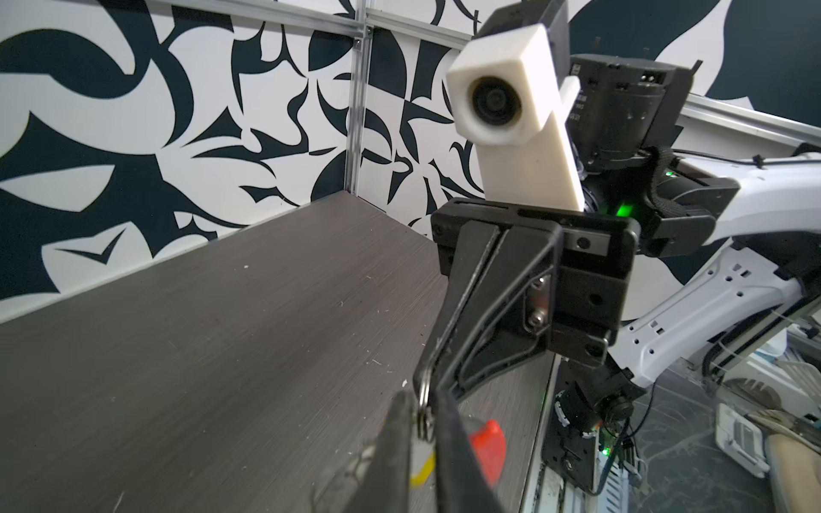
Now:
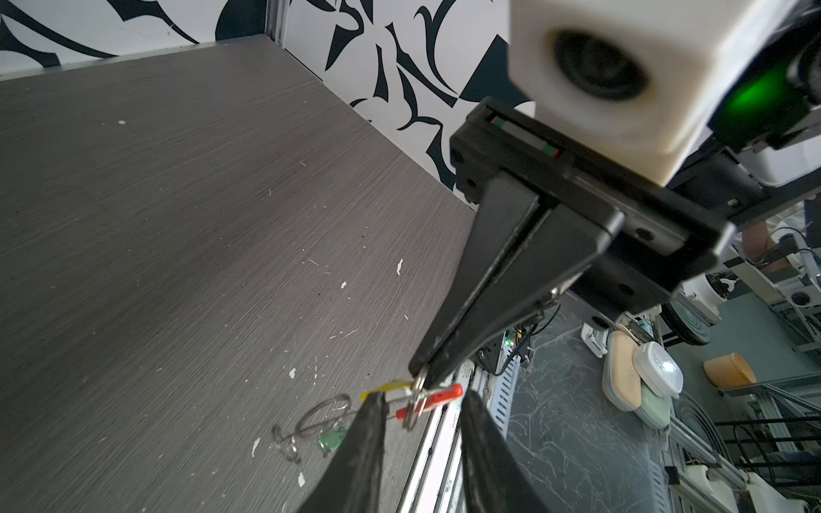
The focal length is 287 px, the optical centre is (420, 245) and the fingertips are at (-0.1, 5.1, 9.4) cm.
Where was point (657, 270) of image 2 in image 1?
[605, 269]
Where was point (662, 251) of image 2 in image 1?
[600, 252]
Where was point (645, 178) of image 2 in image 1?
[570, 211]
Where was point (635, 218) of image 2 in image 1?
[573, 234]
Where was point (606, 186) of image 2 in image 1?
[546, 220]
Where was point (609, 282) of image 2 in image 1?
[582, 305]
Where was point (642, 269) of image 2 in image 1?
[595, 271]
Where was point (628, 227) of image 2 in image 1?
[571, 242]
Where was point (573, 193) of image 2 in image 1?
[522, 220]
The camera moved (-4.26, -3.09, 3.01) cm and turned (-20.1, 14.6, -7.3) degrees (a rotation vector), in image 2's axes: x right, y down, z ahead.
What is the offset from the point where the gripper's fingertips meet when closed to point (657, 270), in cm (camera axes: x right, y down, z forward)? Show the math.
Same point in image 1: (605, 269)
Lens distortion: small
Without the rotation = (605, 269) rotated by (20.1, -14.6, 7.3) degrees = (519, 186)
Disparity in x = 519 − 657 = -138 px
Pixels from centre = 519 − 420 = 99 px
Depth = (focal length × move right − pixels from centre × move ahead) ÷ disparity = (287 × (-4.26) − 99 × 3.01) ÷ (-138) = (-1222.62 − 297.99) ÷ (-138) = -1520.61 ÷ (-138) = 11.0 cm
Right of the camera = (x − centre x) × depth ÷ focal length = (657 − 420) × 11.0 ÷ 287 = 9.1 cm
Down from the camera = (y − centre y) × depth ÷ focal length = (270 − 245) × 11.0 ÷ 287 = 1.0 cm
From the fingertips = (right, down, depth) − fingertips = (9.1, 1.0, 11.0) − (-0.1, 5.1, 9.4) = (9.2, -4.1, 1.6) cm
Between the fingers? no
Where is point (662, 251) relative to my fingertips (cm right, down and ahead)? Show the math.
Same point in image 1: (600, 252)
Lens distortion: small
Without the rotation = (600, 252) rotated by (20.1, -14.6, 7.3) degrees = (519, 170)
Disparity in x = 519 − 662 = -143 px
Pixels from centre = 519 − 420 = 99 px
Depth = (focal length × move right − pixels from centre × move ahead) ÷ disparity = (287 × (-4.26) − 99 × 3.01) ÷ (-143) = (-1222.62 − 297.99) ÷ (-143) = -1520.61 ÷ (-143) = 10.6 cm
Right of the camera = (x − centre x) × depth ÷ focal length = (662 − 420) × 10.6 ÷ 287 = 8.9 cm
Down from the camera = (y − centre y) × depth ÷ focal length = (251 − 245) × 10.6 ÷ 287 = 0.2 cm
From the fingertips = (right, down, depth) − fingertips = (8.9, 0.2, 10.6) − (-0.1, 5.1, 9.4) = (9.0, -4.9, 1.2) cm
Between the fingers? no
